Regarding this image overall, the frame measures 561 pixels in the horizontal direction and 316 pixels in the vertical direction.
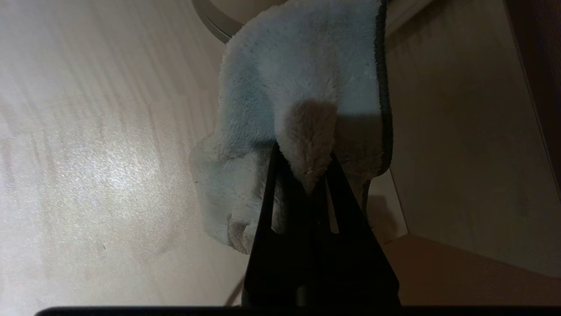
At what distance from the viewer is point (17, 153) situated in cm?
24.3

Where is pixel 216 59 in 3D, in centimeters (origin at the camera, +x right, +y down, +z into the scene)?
(-6.5, -9.9, 28.3)

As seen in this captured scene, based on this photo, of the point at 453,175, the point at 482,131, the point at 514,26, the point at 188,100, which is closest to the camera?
the point at 514,26

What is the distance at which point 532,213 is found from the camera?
177 millimetres

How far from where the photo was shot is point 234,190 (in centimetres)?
14.7

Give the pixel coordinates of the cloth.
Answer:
[302, 88]

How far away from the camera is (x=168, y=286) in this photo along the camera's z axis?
26.3 cm

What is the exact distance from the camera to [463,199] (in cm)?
22.8

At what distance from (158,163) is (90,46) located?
124mm

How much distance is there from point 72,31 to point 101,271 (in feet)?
0.717

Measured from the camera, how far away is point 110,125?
0.259 metres

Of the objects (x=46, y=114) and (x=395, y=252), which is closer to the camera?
(x=46, y=114)

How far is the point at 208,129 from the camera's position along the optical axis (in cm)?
27.8

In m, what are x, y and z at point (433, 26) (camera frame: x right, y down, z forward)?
(0.107, -0.092, 0.197)

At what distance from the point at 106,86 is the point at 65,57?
4.3 cm

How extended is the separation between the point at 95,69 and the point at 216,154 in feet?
0.652

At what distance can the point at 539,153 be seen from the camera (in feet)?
0.533
